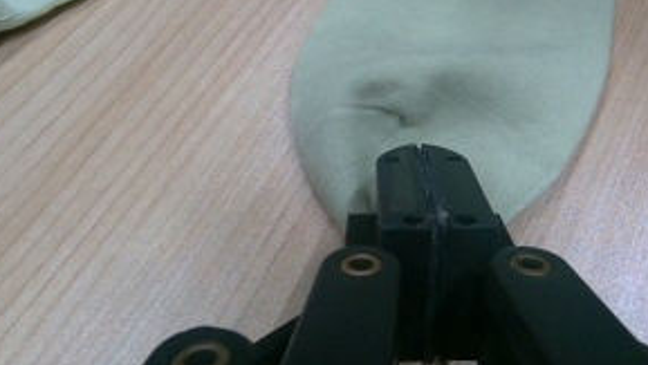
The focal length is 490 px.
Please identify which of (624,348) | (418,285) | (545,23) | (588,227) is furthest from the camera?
(545,23)

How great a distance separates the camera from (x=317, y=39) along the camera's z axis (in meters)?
0.139

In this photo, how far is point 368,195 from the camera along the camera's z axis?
3.92 inches

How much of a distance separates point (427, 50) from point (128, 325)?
3.73 inches

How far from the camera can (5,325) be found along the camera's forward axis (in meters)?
0.116

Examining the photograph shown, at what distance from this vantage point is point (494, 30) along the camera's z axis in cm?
12.3

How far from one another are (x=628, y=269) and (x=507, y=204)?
0.109 feet

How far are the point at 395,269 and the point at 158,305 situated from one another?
0.066 meters

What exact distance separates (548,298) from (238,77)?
104 mm

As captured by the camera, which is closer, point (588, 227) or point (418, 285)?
point (418, 285)

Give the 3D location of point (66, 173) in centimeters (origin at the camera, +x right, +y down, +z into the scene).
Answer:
(-6.6, -0.2, 13.2)

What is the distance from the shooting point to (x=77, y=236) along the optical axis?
0.124 metres

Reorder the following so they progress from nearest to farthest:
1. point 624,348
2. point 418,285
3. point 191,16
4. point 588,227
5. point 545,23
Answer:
1. point 624,348
2. point 418,285
3. point 588,227
4. point 545,23
5. point 191,16

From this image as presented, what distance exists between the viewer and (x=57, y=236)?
12.4 centimetres

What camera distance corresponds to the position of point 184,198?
0.124 meters

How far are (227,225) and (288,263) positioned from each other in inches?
0.71

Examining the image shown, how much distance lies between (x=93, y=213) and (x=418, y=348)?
0.088 m

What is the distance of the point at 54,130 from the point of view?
0.139 meters

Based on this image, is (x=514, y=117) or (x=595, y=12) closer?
(x=514, y=117)

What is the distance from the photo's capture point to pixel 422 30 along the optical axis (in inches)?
4.99

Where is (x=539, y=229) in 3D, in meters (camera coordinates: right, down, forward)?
(0.049, 0.011, 0.106)

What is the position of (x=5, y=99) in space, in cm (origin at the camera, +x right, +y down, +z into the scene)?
(-9.0, -2.4, 14.6)

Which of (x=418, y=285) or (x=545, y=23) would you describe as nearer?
(x=418, y=285)
